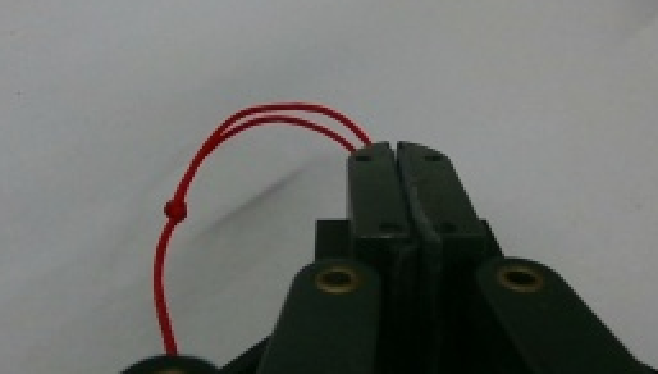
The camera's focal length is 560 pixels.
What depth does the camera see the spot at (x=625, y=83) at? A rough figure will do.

155 mm.

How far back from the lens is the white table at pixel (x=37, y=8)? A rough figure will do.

169 mm.

